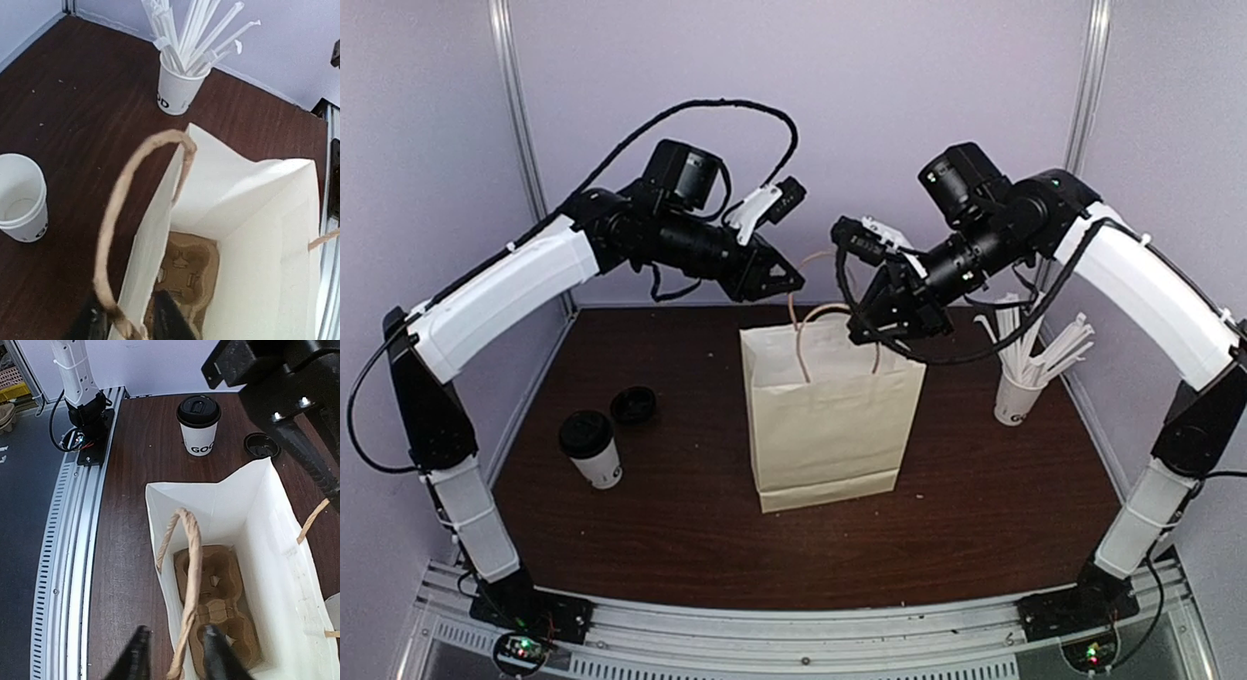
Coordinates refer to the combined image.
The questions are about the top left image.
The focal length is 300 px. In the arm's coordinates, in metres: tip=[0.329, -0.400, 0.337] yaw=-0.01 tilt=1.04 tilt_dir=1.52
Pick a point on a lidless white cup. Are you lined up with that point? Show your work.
Lidless white cup: pixel (10, 194)
Going straight down, the gripper lands at: (110, 325)
Gap right in the picture ≈ -0.138 m
Gap up in the picture ≈ 0.153 m
Picture right, in the arm's axes = (cos(yaw), sin(yaw)) = (cos(-0.01), sin(-0.01)) = (1.000, -0.010)
Picture up, in the arm's axes = (-sin(yaw), cos(yaw)) = (0.010, 1.000)
Move = gap right * picture right + gap up * picture up = -0.138 * (1.000, -0.010) + 0.153 * (0.010, 1.000) = (-0.136, 0.154) m
Target = tip + move = (0.329, -0.400) + (-0.136, 0.154) = (0.193, -0.246) m
Distance to move = sqrt((-0.136)^2 + 0.154^2) = 0.205 m
Lined up (within 0.02 m)? 0.205 >= 0.02, so no
